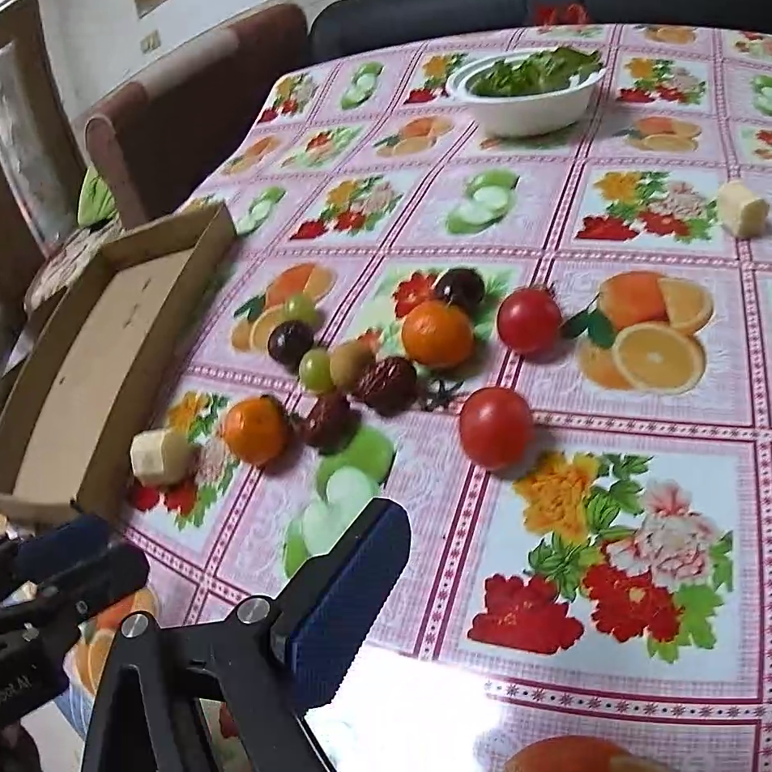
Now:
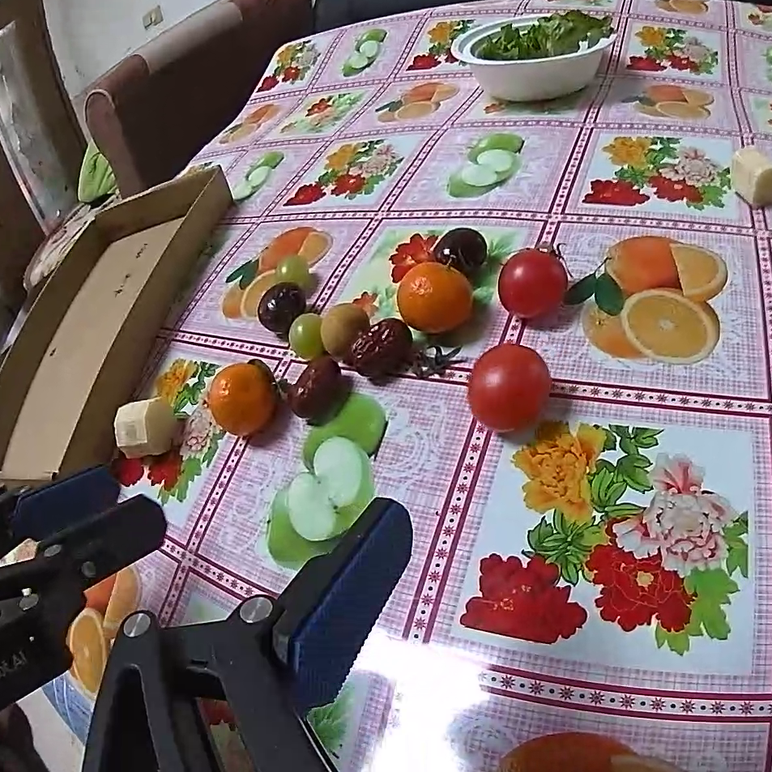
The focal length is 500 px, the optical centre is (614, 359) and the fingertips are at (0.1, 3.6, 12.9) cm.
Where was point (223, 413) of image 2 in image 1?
[237, 444]
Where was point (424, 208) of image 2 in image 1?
[423, 245]
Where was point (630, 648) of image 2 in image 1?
[624, 658]
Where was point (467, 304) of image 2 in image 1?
[468, 342]
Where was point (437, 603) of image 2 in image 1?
[446, 619]
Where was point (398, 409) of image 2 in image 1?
[405, 440]
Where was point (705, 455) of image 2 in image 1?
[693, 480]
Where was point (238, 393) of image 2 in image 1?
[252, 425]
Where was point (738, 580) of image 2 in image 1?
[723, 594]
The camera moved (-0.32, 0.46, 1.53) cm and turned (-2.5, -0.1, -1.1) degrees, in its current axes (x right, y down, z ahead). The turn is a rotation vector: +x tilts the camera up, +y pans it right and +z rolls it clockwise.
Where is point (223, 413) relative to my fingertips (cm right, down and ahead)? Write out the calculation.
In image 1: (237, 444)
Lens distortion: too large to triangulate
Estimated depth ≈ 17.6 cm
Right of the camera ≈ -17.9 cm
Down from the camera ≈ 2.5 cm
From the fingertips = (right, down, depth) − fingertips = (-17.9, 2.5, 17.6) − (0.1, 3.6, 12.9) = (-18.0, -1.1, 4.7) cm
Between the fingers? no
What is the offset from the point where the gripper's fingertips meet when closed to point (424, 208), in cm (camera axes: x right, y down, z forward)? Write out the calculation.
In image 1: (423, 245)
Lens distortion: too large to triangulate
Estimated depth ≈ 30.5 cm
Right of the camera ≈ -12.7 cm
Down from the camera ≈ -10.0 cm
From the fingertips = (right, down, depth) − fingertips = (-12.7, -10.0, 30.5) − (0.1, 3.6, 12.9) = (-12.8, -13.6, 17.6) cm
Between the fingers? no
